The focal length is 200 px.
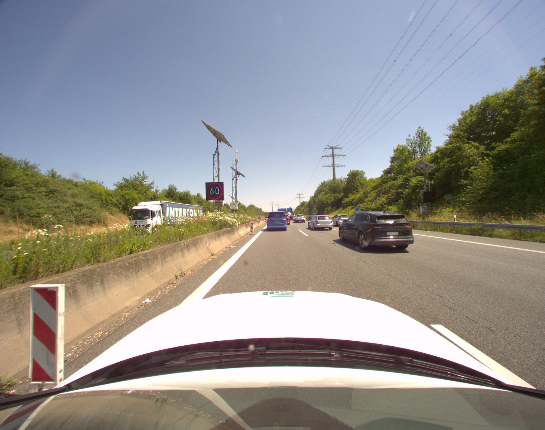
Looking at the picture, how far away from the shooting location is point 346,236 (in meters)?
10.4

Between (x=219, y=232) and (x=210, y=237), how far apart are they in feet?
4.33

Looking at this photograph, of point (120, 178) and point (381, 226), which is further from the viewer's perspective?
point (120, 178)

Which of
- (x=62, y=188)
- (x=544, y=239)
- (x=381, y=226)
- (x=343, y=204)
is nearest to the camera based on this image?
(x=381, y=226)

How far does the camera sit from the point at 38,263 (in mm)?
2554

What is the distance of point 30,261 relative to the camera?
2.64 metres

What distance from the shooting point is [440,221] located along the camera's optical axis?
16243 mm

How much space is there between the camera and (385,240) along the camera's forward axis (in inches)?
300

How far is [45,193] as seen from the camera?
25053mm

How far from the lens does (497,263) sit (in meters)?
5.86

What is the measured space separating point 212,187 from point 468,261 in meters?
12.2

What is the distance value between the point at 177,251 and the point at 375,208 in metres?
32.2

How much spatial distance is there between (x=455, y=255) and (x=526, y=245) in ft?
16.6

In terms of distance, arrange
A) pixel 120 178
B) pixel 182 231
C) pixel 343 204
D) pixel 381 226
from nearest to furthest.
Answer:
pixel 182 231 < pixel 381 226 < pixel 120 178 < pixel 343 204

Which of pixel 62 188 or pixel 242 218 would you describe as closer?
pixel 242 218

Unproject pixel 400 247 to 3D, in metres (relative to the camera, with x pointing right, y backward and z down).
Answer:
(5.18, -8.49, 1.38)

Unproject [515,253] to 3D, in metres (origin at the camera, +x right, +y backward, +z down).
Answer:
(8.34, -7.11, 1.38)

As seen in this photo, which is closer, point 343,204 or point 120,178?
point 120,178

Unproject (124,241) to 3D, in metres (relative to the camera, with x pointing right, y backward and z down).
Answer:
(-3.73, -5.02, 0.68)

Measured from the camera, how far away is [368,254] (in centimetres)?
757

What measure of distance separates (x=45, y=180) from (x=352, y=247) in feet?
119

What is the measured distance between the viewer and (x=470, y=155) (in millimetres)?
20782

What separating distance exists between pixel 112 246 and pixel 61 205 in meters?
30.1
